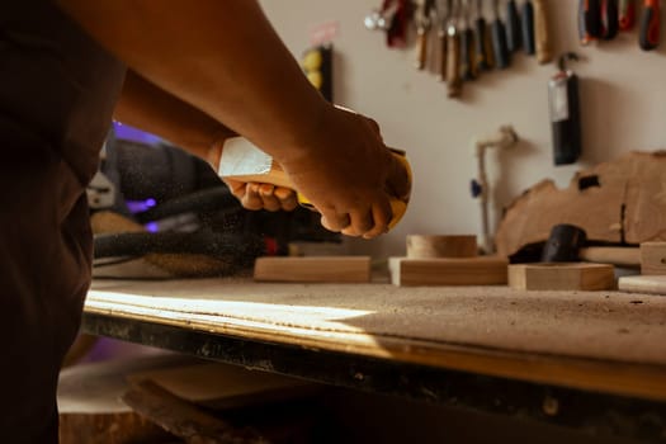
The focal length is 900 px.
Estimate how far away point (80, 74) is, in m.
0.84
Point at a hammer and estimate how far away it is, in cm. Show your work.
Position in the image: (576, 249)
Endpoints: (546, 242), (639, 259)
Span in the image = sqrt((639 - 546)^2 + (259 - 242)^2) = 95 px
Physical span ≈ 15.4 cm
Distance = focal length * physical span / span in the image = 900 * 15.4 / 95 = 145.9 cm
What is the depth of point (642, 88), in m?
1.62
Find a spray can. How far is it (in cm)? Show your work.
Position in the image: (565, 113)
Endpoints: (563, 55), (566, 164)
Span in the image = sqrt((566 - 563)^2 + (164 - 55)^2) = 109 px
Physical span ≈ 20.5 cm
Distance = focal length * physical span / span in the image = 900 * 20.5 / 109 = 169.3 cm
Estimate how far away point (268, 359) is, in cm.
103.1
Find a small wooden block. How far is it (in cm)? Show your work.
Position in the image: (448, 270)
Endpoints: (390, 270), (505, 270)
Span in the image = 505 - 390 = 115 px
Physical span ≈ 17.8 cm
Distance = focal length * physical span / span in the image = 900 * 17.8 / 115 = 139.3 cm
